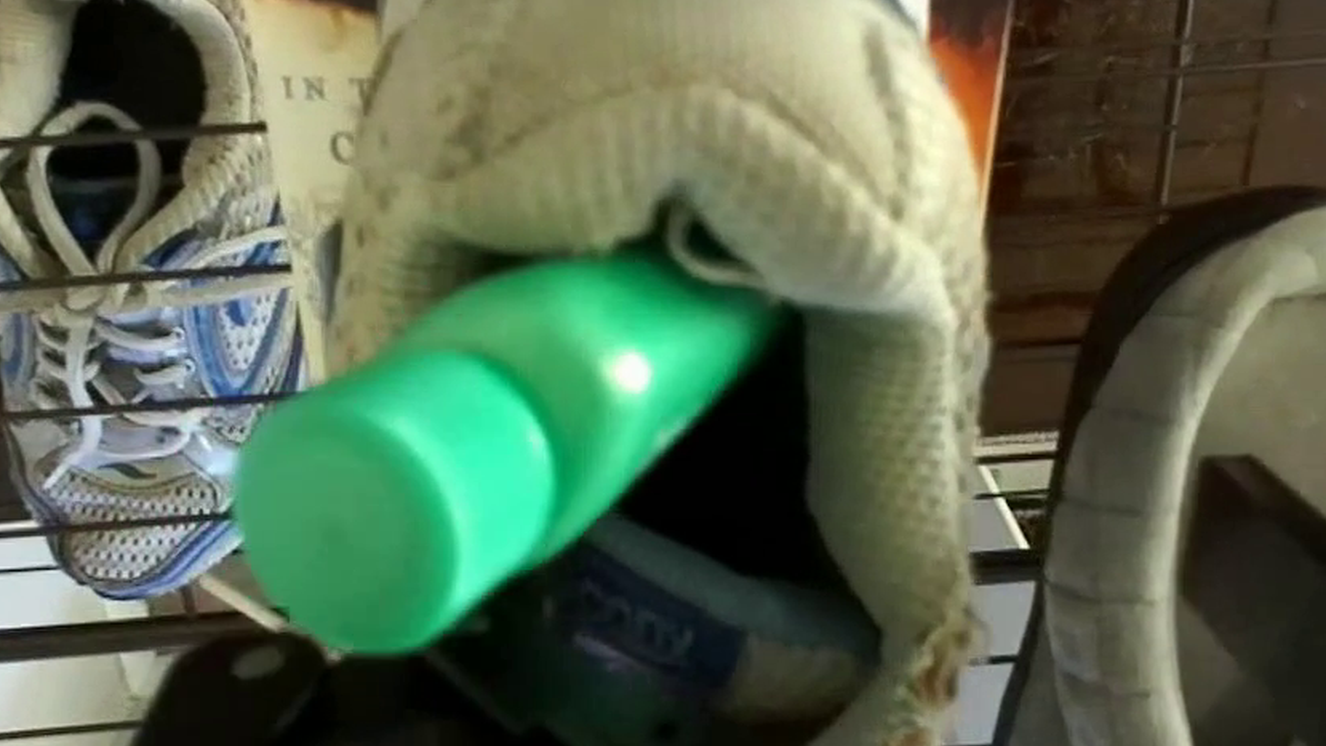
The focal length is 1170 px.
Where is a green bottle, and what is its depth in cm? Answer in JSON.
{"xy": [429, 498], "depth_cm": 9.0}
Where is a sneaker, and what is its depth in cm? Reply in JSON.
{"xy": [109, 58], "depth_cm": 32.7}
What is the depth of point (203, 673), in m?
0.106
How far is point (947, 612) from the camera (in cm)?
14.4
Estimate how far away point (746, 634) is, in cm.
15.9
